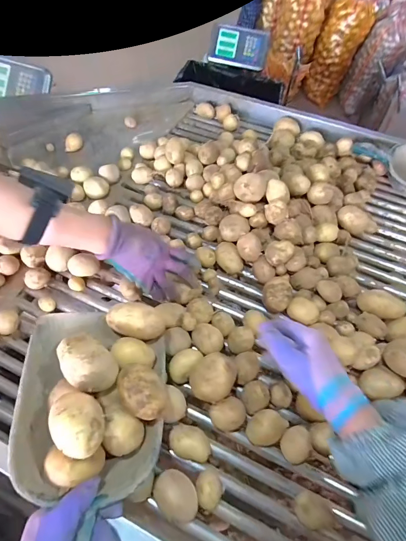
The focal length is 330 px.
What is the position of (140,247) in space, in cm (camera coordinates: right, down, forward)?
(-9.7, -3.6, 51.4)

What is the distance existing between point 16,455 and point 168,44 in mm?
1576

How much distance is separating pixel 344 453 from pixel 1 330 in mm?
523

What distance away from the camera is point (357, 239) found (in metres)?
0.74

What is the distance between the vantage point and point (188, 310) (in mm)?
558

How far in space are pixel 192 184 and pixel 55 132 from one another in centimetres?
42.9

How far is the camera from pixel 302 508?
0.41 meters

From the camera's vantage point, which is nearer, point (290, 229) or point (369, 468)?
point (369, 468)

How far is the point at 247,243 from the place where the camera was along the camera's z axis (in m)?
0.61

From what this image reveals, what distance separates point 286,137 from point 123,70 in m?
0.96

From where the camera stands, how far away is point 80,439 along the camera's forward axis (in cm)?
34.0

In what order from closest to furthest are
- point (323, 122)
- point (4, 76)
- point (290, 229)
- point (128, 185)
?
point (290, 229)
point (128, 185)
point (323, 122)
point (4, 76)

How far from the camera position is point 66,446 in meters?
0.34

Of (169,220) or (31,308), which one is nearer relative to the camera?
(31,308)

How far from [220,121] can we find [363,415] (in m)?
0.86

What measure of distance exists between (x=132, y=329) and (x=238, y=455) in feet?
0.78

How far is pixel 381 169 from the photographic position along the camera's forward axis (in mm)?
846

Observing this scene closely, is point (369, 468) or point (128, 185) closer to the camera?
point (369, 468)

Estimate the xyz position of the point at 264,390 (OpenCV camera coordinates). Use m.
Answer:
(0.090, 0.176, 0.486)

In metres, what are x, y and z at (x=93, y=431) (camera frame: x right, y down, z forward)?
(-0.116, 0.171, 0.351)

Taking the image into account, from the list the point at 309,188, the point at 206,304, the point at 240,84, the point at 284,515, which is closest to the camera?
the point at 284,515

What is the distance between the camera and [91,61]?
4.532 feet

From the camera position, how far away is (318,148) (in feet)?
2.76
